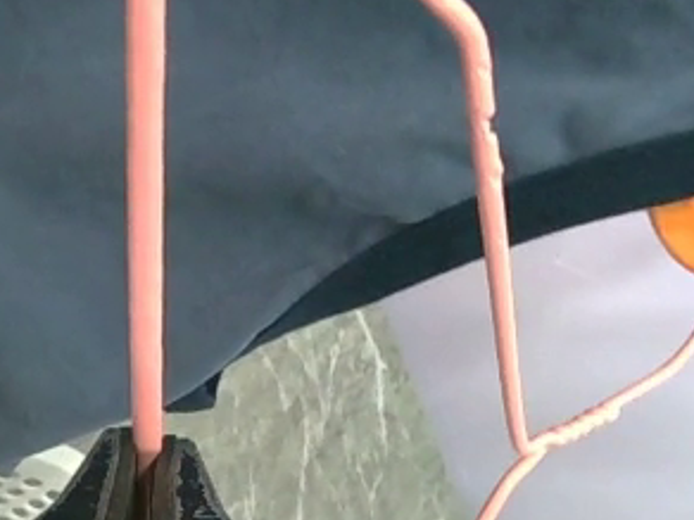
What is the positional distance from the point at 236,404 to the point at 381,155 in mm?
385

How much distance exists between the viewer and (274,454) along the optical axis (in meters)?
0.596

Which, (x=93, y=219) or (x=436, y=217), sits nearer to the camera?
(x=436, y=217)

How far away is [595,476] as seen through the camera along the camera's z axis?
2.357ft

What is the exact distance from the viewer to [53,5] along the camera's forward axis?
0.926 feet

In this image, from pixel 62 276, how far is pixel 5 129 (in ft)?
0.178

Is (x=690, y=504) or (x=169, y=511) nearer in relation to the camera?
(x=169, y=511)

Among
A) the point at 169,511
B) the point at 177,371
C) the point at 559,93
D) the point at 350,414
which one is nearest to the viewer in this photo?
the point at 169,511

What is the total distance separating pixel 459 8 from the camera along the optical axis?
0.697 ft

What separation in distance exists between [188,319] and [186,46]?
0.247 feet

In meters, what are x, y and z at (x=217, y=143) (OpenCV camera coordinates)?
(-0.035, -0.031, 0.249)

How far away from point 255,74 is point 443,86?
5.2 centimetres

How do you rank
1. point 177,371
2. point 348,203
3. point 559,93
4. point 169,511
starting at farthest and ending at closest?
1. point 177,371
2. point 348,203
3. point 559,93
4. point 169,511

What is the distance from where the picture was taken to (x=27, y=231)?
27.6cm

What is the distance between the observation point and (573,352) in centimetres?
71.1

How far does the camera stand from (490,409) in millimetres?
747

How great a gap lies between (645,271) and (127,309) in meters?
0.491

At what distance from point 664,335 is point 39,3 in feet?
1.701

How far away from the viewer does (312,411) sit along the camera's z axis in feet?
2.105

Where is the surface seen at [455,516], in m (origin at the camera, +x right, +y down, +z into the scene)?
(0.083, 0.201, 0.735)

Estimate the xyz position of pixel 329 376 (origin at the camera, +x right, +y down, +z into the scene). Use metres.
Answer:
(-0.014, 0.084, 0.670)

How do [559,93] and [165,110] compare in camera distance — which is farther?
[165,110]

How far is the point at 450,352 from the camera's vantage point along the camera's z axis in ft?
2.473
